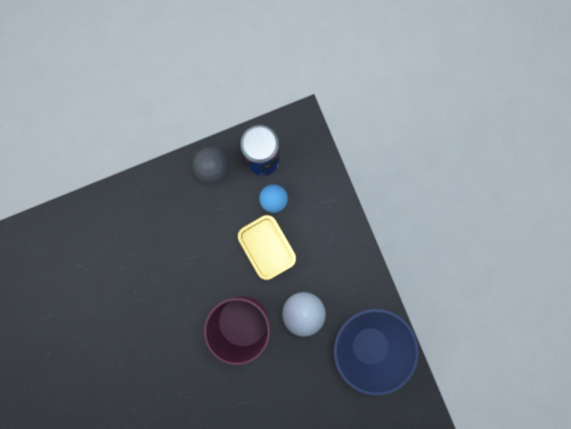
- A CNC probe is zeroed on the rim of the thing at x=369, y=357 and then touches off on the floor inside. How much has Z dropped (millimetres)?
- About 53 millimeters
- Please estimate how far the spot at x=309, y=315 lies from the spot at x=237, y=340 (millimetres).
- About 134 millimeters
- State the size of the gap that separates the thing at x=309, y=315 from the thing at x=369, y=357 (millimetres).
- About 27 millimeters
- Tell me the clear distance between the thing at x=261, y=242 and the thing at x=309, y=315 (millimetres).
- About 40 millimeters
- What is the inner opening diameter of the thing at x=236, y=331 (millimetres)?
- About 86 millimeters
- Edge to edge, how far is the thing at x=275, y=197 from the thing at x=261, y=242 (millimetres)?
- About 7 millimeters
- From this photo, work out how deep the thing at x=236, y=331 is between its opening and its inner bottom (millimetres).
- About 117 millimeters
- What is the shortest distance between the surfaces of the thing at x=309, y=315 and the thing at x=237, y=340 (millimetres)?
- About 21 millimeters
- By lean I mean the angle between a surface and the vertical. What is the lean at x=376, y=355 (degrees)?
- About 90°
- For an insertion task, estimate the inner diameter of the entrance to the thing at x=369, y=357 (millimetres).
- About 118 millimeters
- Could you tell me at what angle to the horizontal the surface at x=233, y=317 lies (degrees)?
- About 0°
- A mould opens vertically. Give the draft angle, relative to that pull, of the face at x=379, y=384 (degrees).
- About 26°
